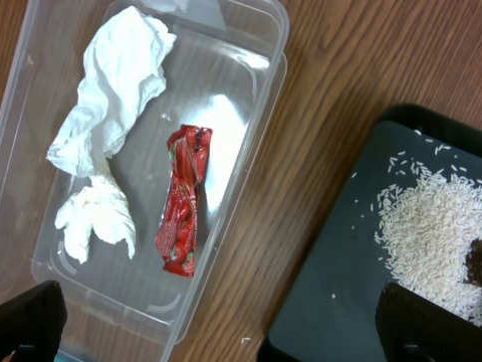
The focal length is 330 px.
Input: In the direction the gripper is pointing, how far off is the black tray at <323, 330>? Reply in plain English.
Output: The black tray at <323, 330> lies ahead of the gripper tips, along the gripper axis, by 15.9cm.
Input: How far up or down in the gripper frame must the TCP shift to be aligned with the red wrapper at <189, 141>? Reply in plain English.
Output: The up/down move of the end effector in its own frame that lines it up with the red wrapper at <189, 141> is 2.3cm down.
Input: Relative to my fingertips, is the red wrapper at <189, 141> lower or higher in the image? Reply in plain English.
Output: The red wrapper at <189, 141> is higher in the image.
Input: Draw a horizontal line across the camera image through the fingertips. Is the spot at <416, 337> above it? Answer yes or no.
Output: No.
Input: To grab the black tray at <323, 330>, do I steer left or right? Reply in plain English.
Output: The black tray at <323, 330> is positioned to the gripper's right.
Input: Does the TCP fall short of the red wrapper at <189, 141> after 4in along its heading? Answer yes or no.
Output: Yes
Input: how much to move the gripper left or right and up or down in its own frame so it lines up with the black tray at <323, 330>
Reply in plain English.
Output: To line the gripper up with the black tray at <323, 330> in its own frame, it should move 10.3cm right and 19.7cm down.
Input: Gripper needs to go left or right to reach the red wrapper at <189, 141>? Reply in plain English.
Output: The lateral correction needed for the red wrapper at <189, 141> is to the left.
